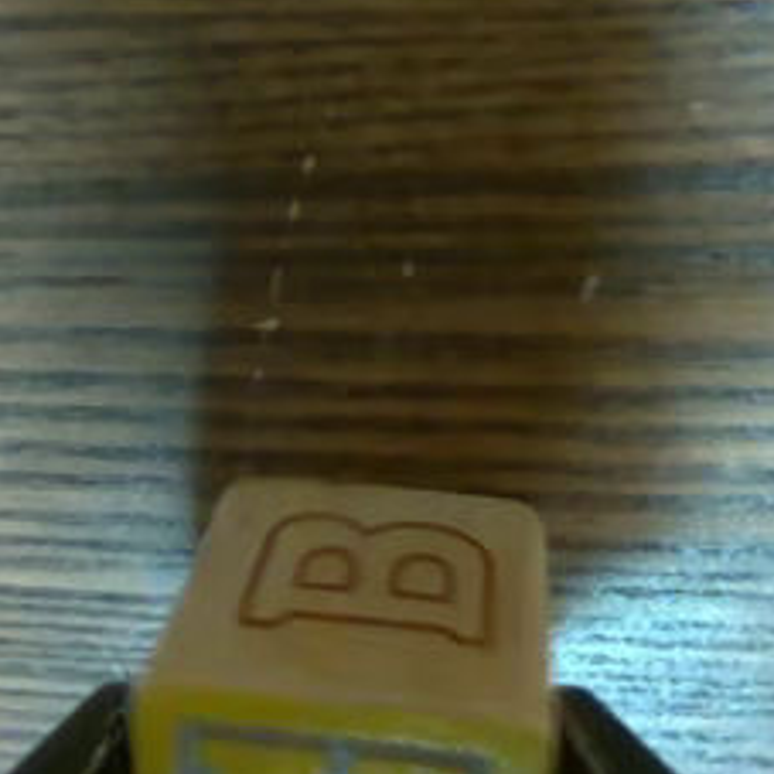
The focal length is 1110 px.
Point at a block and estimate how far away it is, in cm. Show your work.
Location: (342, 690)
Opposite edges: (134, 719), (550, 719)
Apparent size = 550 - 134 = 416 px
True size ≈ 3.0 cm
Distance from the camera = focal length · true size / apparent size = 1110 · 3.0 / 416 = 8.0 cm
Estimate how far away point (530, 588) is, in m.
0.092
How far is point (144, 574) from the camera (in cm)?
11.1
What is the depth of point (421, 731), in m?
0.078
